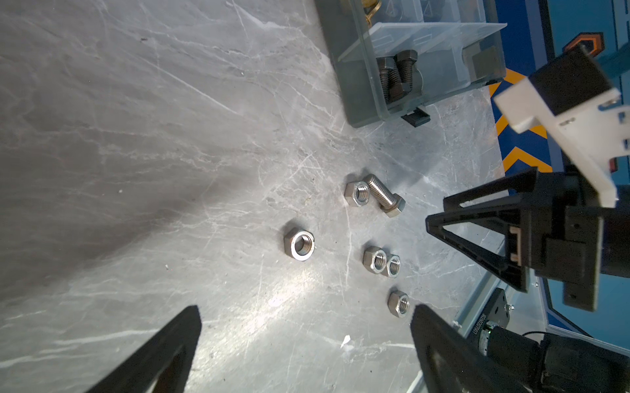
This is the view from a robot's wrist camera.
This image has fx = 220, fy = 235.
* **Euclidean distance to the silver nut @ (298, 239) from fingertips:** 4 inches.
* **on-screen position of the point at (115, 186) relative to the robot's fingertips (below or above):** Above.
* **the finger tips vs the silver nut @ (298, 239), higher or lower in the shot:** Lower.
